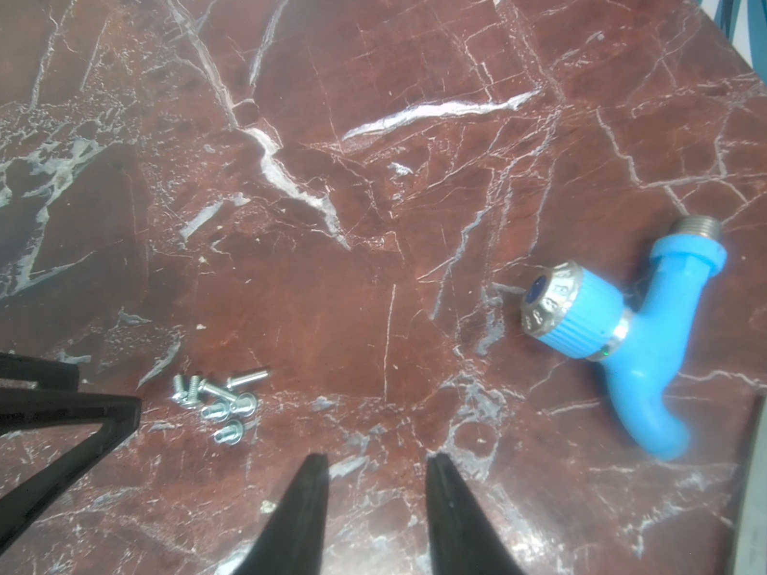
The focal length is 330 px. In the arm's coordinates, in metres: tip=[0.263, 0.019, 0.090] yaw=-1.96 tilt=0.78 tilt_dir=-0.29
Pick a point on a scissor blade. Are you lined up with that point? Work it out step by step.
Scissor blade: pixel (750, 544)
Where the gripper would land if lowered vertically: (392, 437)
Error right in the image ≈ 0.158 m
Error up in the image ≈ -0.038 m
Image right, in the arm's axes = (cos(yaw), sin(yaw)) = (cos(-1.96), sin(-1.96)) = (-0.379, -0.925)
Image up, in the arm's axes = (-sin(yaw), cos(yaw)) = (0.925, -0.379)
Move = error right * image right + error up * image up = 0.158 * (-0.379, -0.925) + (-0.038) * (0.925, -0.379) = (-0.095, -0.132) m
Target = tip + move = (0.263, 0.019) + (-0.095, -0.132) = (0.168, -0.113) m
Length of the move = sqrt((-0.095)^2 + (-0.132)^2) = 0.163 m
Lined up (within 0.02 m)? 0.163 >= 0.02, so no
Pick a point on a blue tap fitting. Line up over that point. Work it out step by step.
Blue tap fitting: pixel (577, 316)
Where the gripper would land if lowered vertically: (392, 437)
Error right in the image ≈ 0.083 m
Error up in the image ≈ 0.051 m
Image right, in the arm's axes = (cos(yaw), sin(yaw)) = (cos(-1.96), sin(-1.96)) = (-0.379, -0.925)
Image up, in the arm's axes = (-sin(yaw), cos(yaw)) = (0.925, -0.379)
Move = error right * image right + error up * image up = 0.083 * (-0.379, -0.925) + 0.051 * (0.925, -0.379) = (0.016, -0.096) m
Target = tip + move = (0.263, 0.019) + (0.016, -0.096) = (0.279, -0.077) m
Length of the move = sqrt(0.016^2 + (-0.096)^2) = 0.097 m
Lined up already (within 0.02 m)? 0.097 >= 0.02, so no
